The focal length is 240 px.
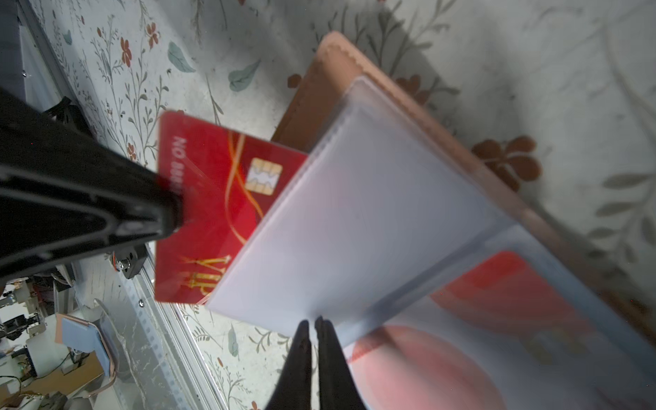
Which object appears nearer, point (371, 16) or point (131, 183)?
point (131, 183)

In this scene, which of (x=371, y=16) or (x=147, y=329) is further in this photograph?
(x=147, y=329)

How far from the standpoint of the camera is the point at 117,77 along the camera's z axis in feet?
0.627

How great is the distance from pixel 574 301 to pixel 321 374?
0.240 ft

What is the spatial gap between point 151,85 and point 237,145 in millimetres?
162

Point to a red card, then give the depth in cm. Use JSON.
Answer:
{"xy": [216, 198], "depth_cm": 7.0}

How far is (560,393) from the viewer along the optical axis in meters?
0.072

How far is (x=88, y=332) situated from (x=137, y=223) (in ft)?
2.101

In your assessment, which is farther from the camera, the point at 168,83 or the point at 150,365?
the point at 150,365

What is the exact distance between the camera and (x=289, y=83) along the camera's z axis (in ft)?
0.340

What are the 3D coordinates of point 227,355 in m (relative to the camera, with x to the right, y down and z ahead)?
(-0.083, 0.115, 0.191)

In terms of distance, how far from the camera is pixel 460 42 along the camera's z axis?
7.0 cm

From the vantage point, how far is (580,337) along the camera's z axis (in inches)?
2.69

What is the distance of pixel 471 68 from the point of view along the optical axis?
7.0cm

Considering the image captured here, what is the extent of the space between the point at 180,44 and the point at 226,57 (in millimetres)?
45

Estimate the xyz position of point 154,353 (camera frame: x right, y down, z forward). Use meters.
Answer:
(-0.222, 0.177, 0.293)

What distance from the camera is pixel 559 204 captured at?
0.221ft

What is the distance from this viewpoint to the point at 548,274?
0.070 meters
